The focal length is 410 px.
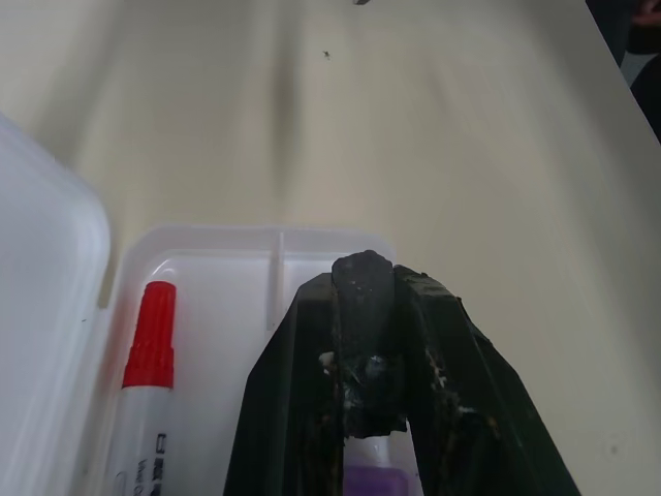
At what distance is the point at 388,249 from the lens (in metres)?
0.150

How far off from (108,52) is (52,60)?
0.024 meters

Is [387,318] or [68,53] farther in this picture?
[68,53]

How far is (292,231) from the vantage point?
5.74 inches

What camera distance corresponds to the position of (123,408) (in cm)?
10.9

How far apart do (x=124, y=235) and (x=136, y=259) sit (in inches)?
0.53

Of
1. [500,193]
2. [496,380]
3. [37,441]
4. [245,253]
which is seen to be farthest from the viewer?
[500,193]

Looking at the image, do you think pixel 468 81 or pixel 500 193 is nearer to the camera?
pixel 500 193

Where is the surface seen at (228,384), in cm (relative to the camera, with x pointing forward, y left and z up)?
(12.2, 3.0, -4.1)

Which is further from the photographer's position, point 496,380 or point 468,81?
point 468,81

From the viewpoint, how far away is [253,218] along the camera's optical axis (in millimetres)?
152

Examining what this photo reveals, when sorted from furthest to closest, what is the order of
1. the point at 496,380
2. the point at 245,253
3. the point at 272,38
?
the point at 272,38 > the point at 245,253 > the point at 496,380

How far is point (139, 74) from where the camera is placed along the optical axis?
0.184 meters

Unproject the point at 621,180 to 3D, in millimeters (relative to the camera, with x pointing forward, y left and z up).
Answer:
(186, -135, 32)

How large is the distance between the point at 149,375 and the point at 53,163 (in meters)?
0.063

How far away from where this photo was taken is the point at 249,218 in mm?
152

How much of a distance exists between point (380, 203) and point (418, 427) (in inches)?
4.09

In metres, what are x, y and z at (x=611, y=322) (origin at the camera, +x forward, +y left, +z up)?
(0.147, -0.103, -0.027)

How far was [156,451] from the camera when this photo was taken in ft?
0.349

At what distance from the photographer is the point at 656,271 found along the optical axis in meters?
0.161

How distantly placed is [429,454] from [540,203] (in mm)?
139

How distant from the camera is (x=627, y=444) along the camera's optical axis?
12.6 cm

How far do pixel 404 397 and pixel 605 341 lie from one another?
108 millimetres
